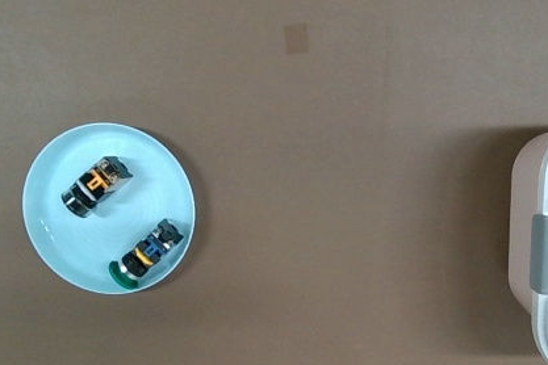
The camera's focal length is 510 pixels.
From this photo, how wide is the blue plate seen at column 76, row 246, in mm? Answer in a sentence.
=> In reality, the blue plate seen at column 76, row 246 is 182 mm wide.
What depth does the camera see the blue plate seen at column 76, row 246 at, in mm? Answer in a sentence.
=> Seen from the camera, the blue plate seen at column 76, row 246 lies at a depth of 564 mm.
